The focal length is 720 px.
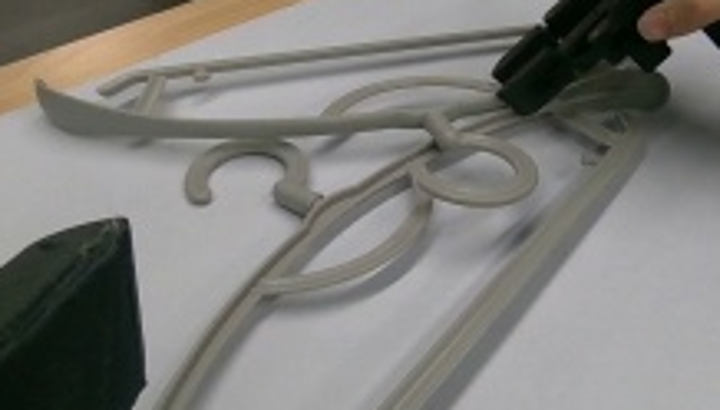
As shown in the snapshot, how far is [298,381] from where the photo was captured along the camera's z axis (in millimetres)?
283

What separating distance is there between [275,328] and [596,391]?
133 millimetres

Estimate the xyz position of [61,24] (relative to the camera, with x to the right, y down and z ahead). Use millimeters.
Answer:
(-741, -447, 1794)

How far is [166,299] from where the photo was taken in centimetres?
31.6

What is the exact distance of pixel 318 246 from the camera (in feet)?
1.117

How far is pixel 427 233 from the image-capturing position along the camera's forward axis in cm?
35.2

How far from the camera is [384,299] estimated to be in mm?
317

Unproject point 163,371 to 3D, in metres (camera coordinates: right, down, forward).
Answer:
(-0.078, 0.067, 0.287)

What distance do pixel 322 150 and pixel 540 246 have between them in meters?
0.135

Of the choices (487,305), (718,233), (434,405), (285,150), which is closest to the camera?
(434,405)

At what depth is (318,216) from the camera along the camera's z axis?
350 mm

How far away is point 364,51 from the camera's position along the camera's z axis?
1.577 feet

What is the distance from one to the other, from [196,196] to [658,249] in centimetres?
23.0

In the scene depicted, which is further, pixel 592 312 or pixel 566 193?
pixel 566 193

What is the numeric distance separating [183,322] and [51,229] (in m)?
0.094

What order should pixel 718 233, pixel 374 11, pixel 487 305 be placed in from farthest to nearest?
1. pixel 374 11
2. pixel 718 233
3. pixel 487 305

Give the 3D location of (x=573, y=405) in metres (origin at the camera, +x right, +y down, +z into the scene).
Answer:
(0.083, 0.078, 0.275)

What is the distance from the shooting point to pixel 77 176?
38.2cm

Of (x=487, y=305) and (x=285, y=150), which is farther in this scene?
(x=285, y=150)

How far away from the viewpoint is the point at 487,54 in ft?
1.615

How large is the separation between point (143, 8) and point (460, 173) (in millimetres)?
1667

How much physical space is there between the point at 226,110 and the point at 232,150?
0.150ft

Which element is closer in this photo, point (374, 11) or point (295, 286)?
point (295, 286)
